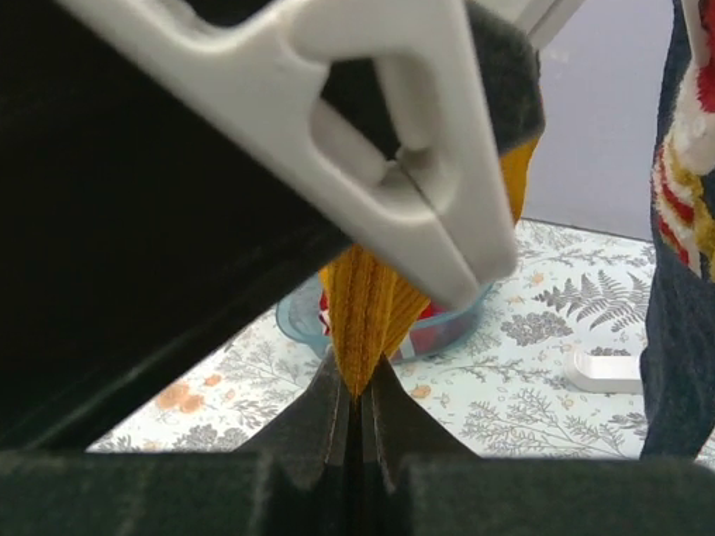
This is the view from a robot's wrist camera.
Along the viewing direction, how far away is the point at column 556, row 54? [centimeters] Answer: The camera is 63.2cm from the point at column 556, row 54.
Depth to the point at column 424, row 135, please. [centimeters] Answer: Estimated at 6.3cm.
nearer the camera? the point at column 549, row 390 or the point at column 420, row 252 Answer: The closer one is the point at column 420, row 252.
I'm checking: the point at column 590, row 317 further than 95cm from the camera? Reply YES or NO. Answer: NO.
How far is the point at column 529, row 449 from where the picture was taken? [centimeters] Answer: 47.5cm or so.
